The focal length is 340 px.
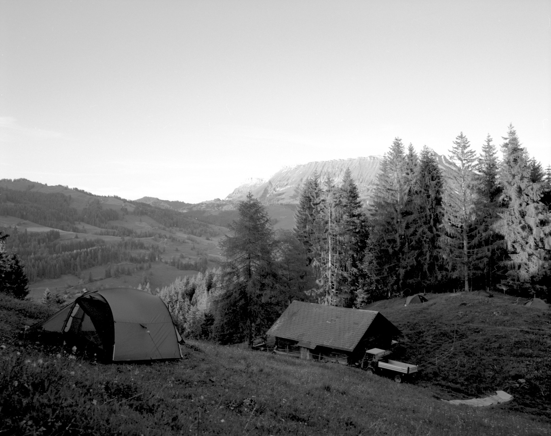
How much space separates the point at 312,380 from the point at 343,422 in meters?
5.16

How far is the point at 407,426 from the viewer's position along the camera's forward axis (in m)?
10.2

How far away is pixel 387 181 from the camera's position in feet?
142

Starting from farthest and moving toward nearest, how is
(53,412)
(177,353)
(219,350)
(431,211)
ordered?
(431,211)
(219,350)
(177,353)
(53,412)

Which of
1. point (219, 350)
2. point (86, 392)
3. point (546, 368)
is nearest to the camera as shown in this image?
point (86, 392)

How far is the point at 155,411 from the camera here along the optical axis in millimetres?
6629

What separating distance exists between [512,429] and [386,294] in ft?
109

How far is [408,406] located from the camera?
508 inches

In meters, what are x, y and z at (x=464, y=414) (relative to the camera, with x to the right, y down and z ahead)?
(7.50, 7.80, 13.64)

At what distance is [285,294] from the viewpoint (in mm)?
31422

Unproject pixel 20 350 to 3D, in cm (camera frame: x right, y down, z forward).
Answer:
(-681, 353, 919)

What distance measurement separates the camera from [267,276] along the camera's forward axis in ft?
99.2

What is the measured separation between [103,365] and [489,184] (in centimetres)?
4132

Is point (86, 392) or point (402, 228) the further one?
point (402, 228)

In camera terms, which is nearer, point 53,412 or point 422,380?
point 53,412

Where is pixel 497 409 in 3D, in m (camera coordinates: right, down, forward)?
(10.80, 9.35, 16.78)

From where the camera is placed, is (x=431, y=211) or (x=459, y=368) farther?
(x=431, y=211)

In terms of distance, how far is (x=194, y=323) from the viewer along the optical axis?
69.1 meters

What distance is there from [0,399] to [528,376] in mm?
24993

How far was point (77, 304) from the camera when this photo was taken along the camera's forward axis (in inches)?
500

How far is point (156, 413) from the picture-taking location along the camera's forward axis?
21.2 ft

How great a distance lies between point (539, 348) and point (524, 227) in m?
14.8

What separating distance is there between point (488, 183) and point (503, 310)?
1559 centimetres
